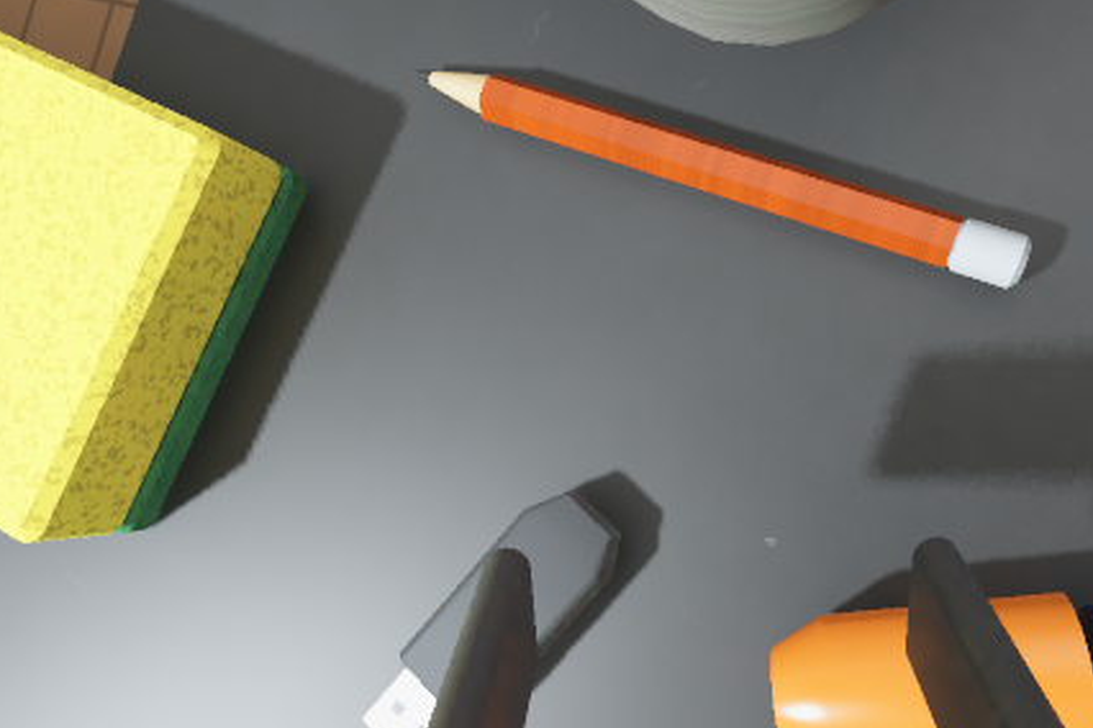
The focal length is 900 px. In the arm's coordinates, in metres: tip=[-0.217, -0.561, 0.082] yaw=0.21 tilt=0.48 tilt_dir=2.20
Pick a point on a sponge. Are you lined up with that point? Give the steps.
Sponge: pixel (44, 273)
Where the gripper would land: (762, 559)
Gap right in the image ≈ -0.103 m
Gap up in the image ≈ 0.045 m
Image right, in the arm's axes = (cos(yaw), sin(yaw)) = (cos(0.21), sin(0.21)) = (0.978, 0.208)
Image up, in the arm's axes = (-sin(yaw), cos(yaw)) = (-0.208, 0.978)
Move = gap right × image right + gap up × image up = -0.103 × (0.978, 0.208) + 0.045 × (-0.208, 0.978) = (-0.110, 0.023) m
Goal = tip + move = (-0.217, -0.561) + (-0.110, 0.023) = (-0.327, -0.538) m
Distance to move = √((-0.110)² + 0.023²) = 0.112 m
Lined up (within 0.02 m)? 0.112 ≥ 0.02, so no
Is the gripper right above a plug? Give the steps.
Plug: pixel (560, 580)
Where the gripper would land: (762, 559)
Gap right in the image ≈ -0.028 m
Gap up in the image ≈ -0.002 m
Image right, in the arm's axes = (cos(yaw), sin(yaw)) = (cos(0.21), sin(0.21)) = (0.978, 0.208)
Image up, in the arm's axes = (-sin(yaw), cos(yaw)) = (-0.208, 0.978)
Move = gap right × image right + gap up × image up = -0.028 × (0.978, 0.208) + (-0.002) × (-0.208, 0.978) = (-0.027, -0.008) m
Goal = tip + move = (-0.217, -0.561) + (-0.027, -0.008) = (-0.244, -0.569) m
Distance to move = √((-0.027)² + (-0.008)²) = 0.028 m
Lined up (within 0.02 m)? 0.028 ≥ 0.02, so no
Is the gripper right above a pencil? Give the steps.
Pencil: pixel (745, 175)
Where the gripper would land: (762, 559)
Gap right in the image ≈ 0.001 m
Gap up in the image ≈ 0.056 m
Image right, in the arm's axes = (cos(yaw), sin(yaw)) = (cos(0.21), sin(0.21)) = (0.978, 0.208)
Image up, in the arm's axes = (-sin(yaw), cos(yaw)) = (-0.208, 0.978)
Move = gap right × image right + gap up × image up = 0.001 × (0.978, 0.208) + 0.056 × (-0.208, 0.978) = (-0.011, 0.055) m
Goal = tip + move = (-0.217, -0.561) + (-0.011, 0.055) = (-0.228, -0.506) m
Distance to move = √((-0.011)² + 0.055²) = 0.056 m
Lined up (within 0.02 m)? 0.056 ≥ 0.02, so no
